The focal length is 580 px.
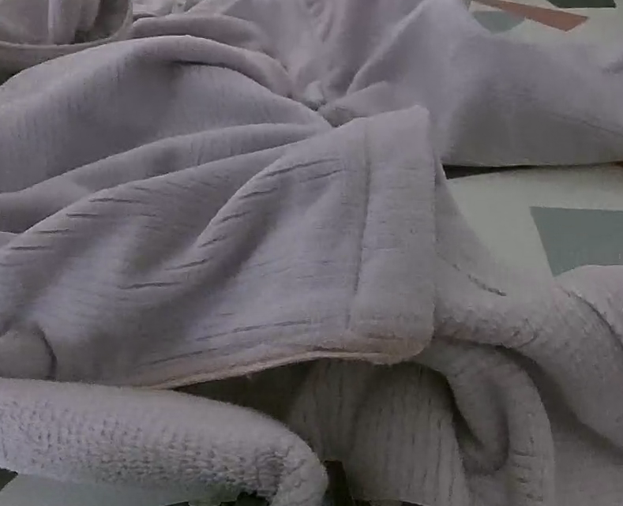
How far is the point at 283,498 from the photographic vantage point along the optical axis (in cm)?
9.8

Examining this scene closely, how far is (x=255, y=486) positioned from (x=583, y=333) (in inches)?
2.94

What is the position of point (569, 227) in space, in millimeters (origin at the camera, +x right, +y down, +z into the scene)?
(110, -13, 236)

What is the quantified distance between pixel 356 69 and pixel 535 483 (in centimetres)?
25.6

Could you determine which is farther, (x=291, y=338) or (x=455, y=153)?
(x=455, y=153)

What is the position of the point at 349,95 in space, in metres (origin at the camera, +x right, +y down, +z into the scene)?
(0.020, -0.085, 0.308)

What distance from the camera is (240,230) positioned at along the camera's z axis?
0.409 feet

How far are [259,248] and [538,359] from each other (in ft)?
0.211

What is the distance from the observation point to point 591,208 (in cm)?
24.3

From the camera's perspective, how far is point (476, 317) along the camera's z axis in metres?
0.118

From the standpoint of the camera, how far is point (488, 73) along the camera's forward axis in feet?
0.852

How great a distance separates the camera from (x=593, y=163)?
26.8 centimetres

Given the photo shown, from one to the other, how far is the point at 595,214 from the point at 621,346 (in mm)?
145

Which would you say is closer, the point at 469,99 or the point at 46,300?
the point at 46,300

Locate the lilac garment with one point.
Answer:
(181,229)

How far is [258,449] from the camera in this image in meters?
0.102

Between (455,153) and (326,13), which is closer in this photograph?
(455,153)

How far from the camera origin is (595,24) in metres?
0.423
